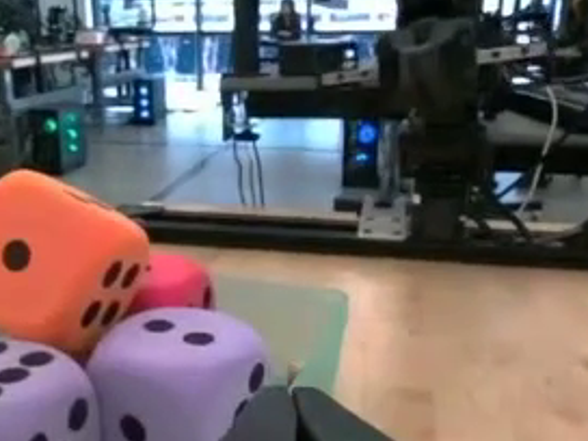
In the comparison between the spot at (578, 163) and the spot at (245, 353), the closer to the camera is the spot at (245, 353).
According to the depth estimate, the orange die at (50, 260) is 34.6 centimeters from the camera.
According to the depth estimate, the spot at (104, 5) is 510.3 centimeters from the camera.
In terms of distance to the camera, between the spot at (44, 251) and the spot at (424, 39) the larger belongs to the spot at (424, 39).
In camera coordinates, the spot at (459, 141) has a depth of 70.8 centimeters.
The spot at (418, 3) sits 58.7 centimeters from the camera.
